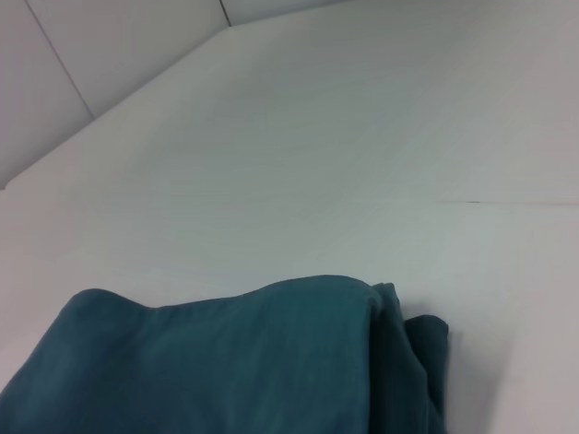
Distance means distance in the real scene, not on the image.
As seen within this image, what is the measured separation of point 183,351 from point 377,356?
0.135 m

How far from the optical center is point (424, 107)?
550 millimetres

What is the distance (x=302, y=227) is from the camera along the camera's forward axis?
1.473 ft

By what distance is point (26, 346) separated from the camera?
0.453 meters

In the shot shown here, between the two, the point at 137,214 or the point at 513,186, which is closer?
the point at 513,186

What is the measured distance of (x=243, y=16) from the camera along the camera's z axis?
1.159 metres

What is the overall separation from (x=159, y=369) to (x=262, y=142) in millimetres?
330

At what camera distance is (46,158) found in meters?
0.881

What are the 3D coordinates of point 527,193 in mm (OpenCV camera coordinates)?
(162, -16, 383)

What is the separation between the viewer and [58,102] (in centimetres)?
93.5

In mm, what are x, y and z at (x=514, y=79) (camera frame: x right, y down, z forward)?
(212, -129, 530)

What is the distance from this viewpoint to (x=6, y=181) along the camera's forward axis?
875mm

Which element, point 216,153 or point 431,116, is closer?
point 431,116

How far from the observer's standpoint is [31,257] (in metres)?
0.594

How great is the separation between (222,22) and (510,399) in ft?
3.531

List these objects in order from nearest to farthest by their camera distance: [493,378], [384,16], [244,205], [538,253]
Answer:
[493,378]
[538,253]
[244,205]
[384,16]

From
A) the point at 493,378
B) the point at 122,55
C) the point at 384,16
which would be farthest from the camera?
the point at 122,55

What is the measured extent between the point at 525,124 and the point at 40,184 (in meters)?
0.633

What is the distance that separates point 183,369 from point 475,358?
0.561ft

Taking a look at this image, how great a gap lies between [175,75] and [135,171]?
39.2 cm

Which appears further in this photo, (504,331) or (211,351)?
(211,351)

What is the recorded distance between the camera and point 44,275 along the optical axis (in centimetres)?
54.9

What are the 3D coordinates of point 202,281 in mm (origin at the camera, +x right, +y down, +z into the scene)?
(-68, 50, 436)
